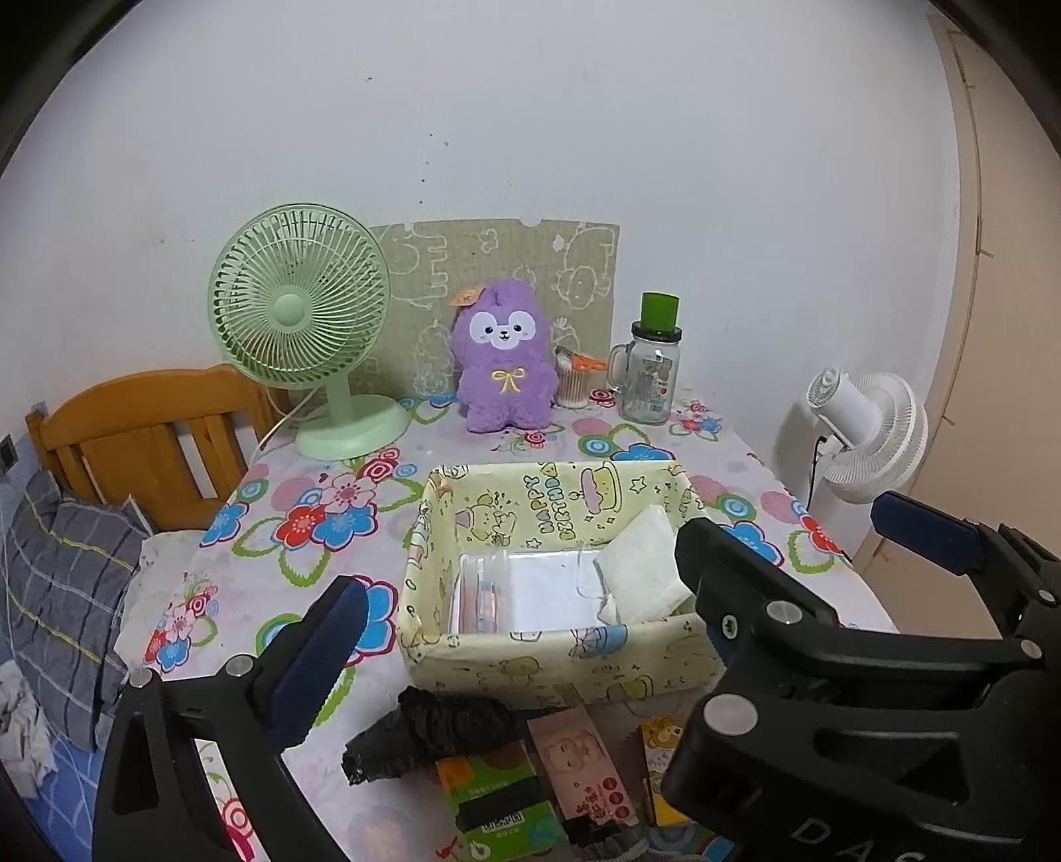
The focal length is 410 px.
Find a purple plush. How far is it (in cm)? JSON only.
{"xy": [499, 339], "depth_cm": 53.5}
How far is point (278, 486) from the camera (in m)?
0.441
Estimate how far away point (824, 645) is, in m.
0.049
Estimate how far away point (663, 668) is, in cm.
21.5
